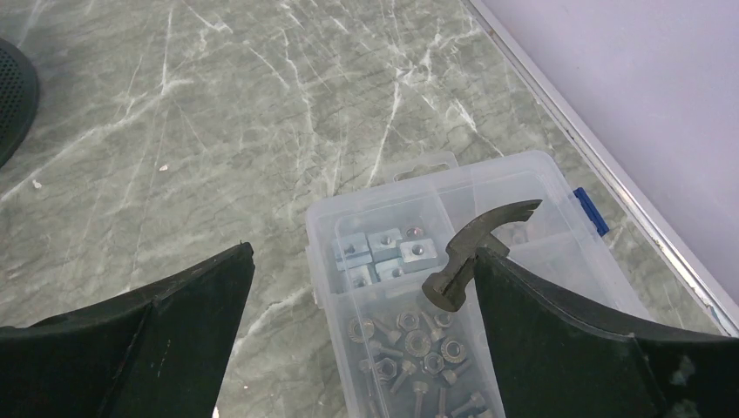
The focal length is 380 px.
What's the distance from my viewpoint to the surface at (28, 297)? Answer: 8.0 inches
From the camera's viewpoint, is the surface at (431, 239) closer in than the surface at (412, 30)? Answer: yes
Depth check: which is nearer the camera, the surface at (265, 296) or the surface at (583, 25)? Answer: the surface at (265, 296)
